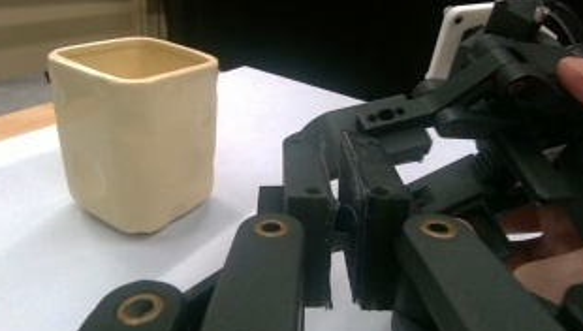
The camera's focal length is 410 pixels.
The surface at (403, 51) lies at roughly 88.6 centimetres from the camera.
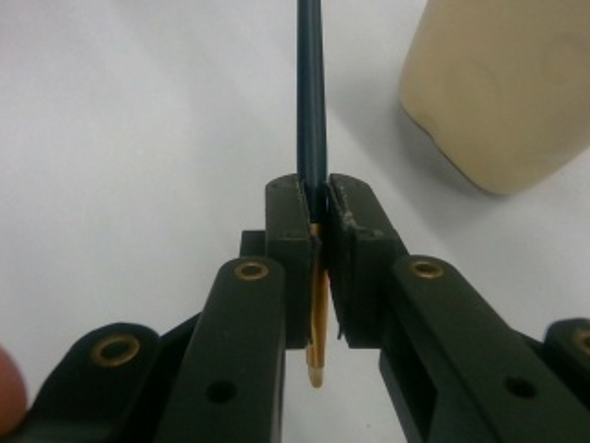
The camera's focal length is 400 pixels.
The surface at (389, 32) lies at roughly 22.7 centimetres from the camera.
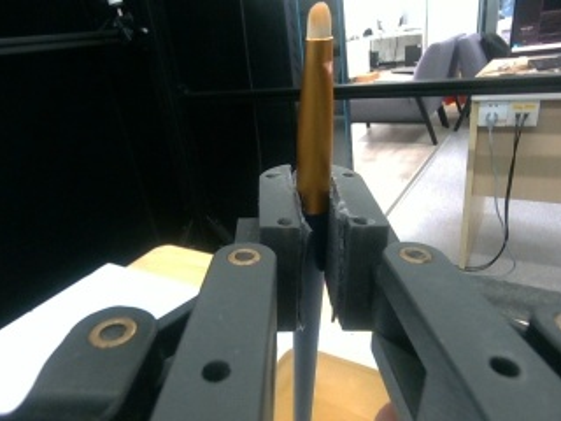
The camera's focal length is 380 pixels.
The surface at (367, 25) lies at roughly 408.7 centimetres from the camera.
